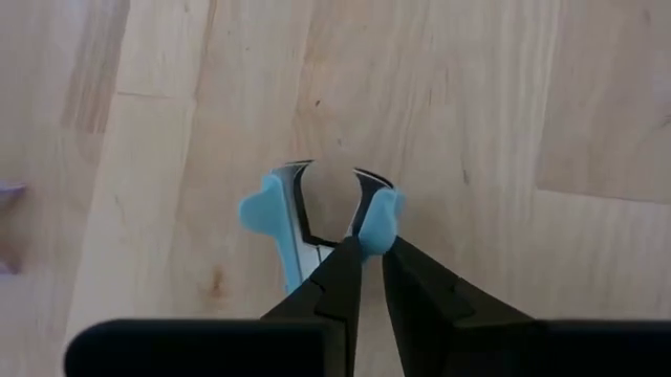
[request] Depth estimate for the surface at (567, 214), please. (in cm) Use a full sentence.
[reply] From where the picture was taken, the surface at (567, 214) is about 11.7 centimetres away.
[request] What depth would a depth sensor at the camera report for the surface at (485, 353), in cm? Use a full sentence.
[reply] The range from the camera to the surface at (485, 353) is 4.6 centimetres.
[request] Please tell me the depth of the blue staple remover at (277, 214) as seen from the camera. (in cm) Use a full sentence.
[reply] The blue staple remover at (277, 214) appears at a camera distance of 12.1 centimetres.
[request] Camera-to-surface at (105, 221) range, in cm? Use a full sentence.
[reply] Along the camera's viewing axis, the surface at (105, 221) is 16.0 centimetres out.
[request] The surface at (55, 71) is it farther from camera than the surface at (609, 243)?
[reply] yes
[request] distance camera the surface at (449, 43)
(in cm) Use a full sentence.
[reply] Along the camera's viewing axis, the surface at (449, 43) is 13.1 centimetres out.
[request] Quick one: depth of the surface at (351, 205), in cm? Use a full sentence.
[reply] The estimated depth of the surface at (351, 205) from the camera is 13.4 centimetres.
